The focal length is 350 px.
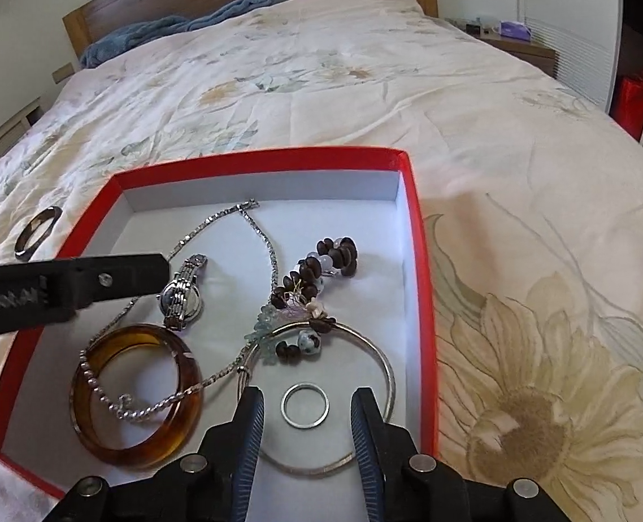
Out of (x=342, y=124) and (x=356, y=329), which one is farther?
(x=342, y=124)

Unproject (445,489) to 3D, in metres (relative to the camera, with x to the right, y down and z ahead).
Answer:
(0.028, 0.049, 0.061)

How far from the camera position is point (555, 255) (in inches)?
6.29

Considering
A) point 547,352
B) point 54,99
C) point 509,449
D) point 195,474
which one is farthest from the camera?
point 54,99

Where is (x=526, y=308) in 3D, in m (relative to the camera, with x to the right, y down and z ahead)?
(0.097, 0.020, 0.144)

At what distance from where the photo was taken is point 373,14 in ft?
3.118

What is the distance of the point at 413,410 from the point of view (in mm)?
117

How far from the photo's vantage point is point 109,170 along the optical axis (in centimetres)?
33.3

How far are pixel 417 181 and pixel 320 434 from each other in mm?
165

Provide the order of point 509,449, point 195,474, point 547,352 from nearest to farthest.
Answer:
point 195,474
point 509,449
point 547,352

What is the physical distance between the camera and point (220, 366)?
153 mm

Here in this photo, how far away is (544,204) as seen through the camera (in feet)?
0.607

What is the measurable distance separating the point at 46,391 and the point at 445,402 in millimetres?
209

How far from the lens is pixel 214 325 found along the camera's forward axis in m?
0.169

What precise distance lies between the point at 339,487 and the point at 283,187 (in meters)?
0.174

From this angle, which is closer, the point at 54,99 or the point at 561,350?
the point at 561,350

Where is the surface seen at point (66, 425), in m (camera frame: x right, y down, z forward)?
(-0.136, 0.082, 0.132)

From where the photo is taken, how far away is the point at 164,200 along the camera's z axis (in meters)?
0.234

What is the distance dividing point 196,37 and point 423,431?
1.337m

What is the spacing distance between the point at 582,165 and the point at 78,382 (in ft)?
1.192

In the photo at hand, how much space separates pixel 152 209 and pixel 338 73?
32.7cm

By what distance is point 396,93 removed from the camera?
331mm

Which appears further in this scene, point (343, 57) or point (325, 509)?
point (343, 57)
